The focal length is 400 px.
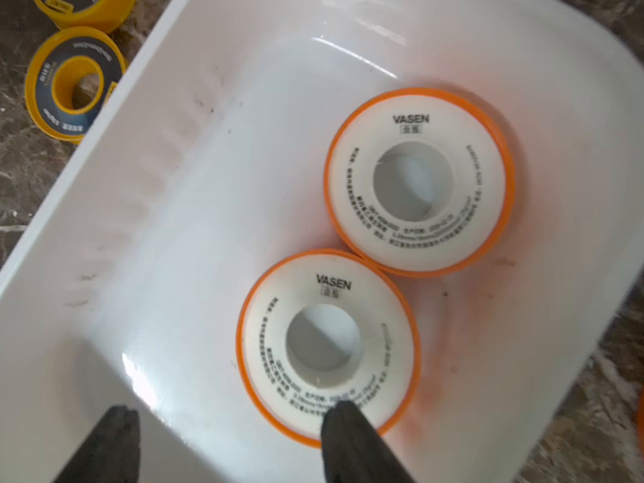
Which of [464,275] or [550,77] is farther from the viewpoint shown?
[464,275]

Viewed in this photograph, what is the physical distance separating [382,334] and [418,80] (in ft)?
0.338

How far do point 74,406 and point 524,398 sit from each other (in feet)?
0.614

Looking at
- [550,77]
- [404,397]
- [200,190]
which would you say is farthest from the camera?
[200,190]

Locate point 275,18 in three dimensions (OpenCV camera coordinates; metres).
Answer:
(-0.022, -0.100, 0.182)

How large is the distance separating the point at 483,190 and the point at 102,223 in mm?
158

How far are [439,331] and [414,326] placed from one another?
0.084 ft

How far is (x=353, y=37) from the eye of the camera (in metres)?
0.185

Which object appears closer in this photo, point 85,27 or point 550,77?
point 550,77

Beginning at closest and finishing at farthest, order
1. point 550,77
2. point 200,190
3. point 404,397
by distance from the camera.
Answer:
1. point 550,77
2. point 404,397
3. point 200,190

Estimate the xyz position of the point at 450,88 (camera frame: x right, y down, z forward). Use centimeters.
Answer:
(5.1, -6.0, 17.7)

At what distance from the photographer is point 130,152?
0.152 meters

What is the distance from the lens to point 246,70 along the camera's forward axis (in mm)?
191

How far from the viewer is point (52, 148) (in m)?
0.189

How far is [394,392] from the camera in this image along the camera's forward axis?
0.169 metres

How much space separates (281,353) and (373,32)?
0.439 ft

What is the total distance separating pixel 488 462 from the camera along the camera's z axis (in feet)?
0.446

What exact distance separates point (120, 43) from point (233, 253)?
126mm

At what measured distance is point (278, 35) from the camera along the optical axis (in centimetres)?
19.0

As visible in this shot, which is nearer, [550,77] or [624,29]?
[550,77]

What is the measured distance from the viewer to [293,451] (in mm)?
189

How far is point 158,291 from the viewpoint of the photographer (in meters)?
0.188

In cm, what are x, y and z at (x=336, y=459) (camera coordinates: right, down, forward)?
(0.2, 4.3, 9.4)
